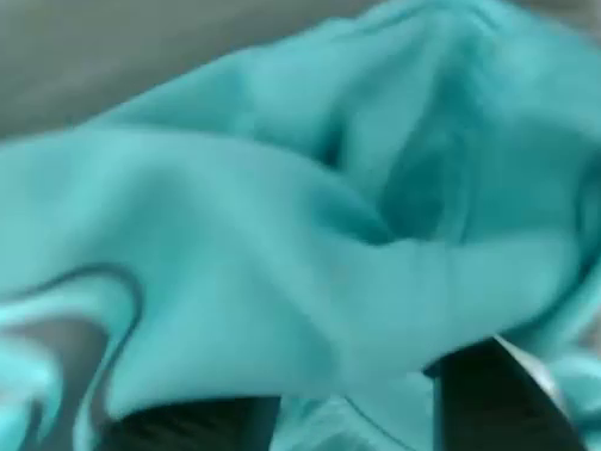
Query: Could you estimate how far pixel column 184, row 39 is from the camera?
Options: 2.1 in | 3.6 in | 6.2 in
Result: 3.6 in
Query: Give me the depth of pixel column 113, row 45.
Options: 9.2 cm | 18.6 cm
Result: 9.2 cm
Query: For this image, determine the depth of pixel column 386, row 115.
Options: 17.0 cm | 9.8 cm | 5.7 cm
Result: 9.8 cm
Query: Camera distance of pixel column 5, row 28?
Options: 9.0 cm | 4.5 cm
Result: 9.0 cm
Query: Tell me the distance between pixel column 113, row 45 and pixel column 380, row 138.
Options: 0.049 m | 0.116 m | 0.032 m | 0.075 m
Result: 0.049 m
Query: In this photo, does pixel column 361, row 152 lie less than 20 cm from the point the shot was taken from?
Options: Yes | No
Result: Yes
